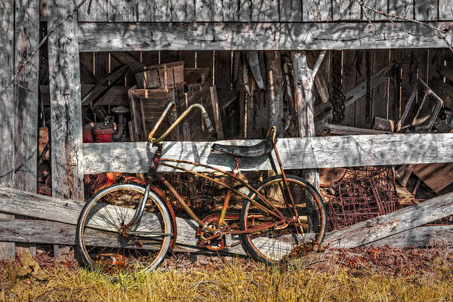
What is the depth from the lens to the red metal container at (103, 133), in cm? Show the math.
Opposite edges: (92, 133), (113, 133)
Real size across the line of sight ≈ 29.3 cm
Size in the image = 113 - 92 = 21 px
Focal length ≈ 480 px
Depth = focal length * real size / size in the image = 480 * 29.3 / 21 = 669.7 cm
